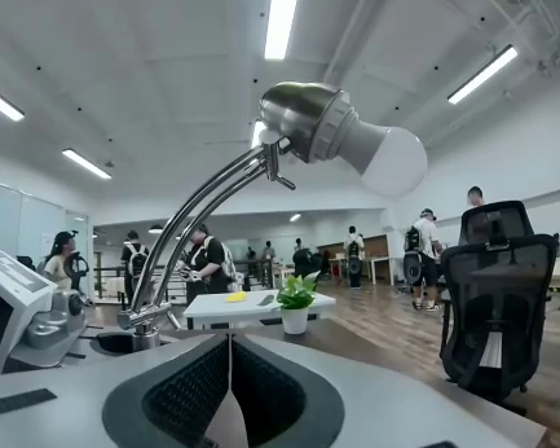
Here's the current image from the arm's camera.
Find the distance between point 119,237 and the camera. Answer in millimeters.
Approximately 4645mm.
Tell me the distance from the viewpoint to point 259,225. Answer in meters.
Looks like 5.075m.
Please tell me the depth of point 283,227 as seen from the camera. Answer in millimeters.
The camera is 5196mm from point 283,227.
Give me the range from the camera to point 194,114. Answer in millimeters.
Estimated at 2938mm.
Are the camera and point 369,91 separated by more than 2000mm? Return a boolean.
true
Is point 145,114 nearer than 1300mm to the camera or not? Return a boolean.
false
